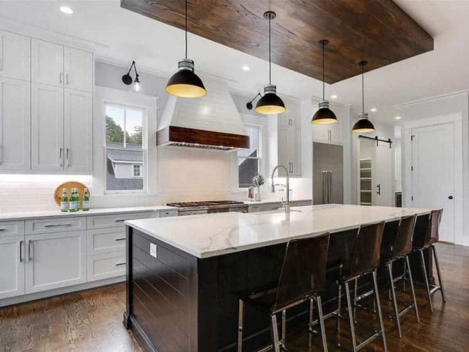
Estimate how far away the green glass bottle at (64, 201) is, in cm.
348.0
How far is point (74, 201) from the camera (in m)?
3.561
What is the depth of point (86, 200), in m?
3.628
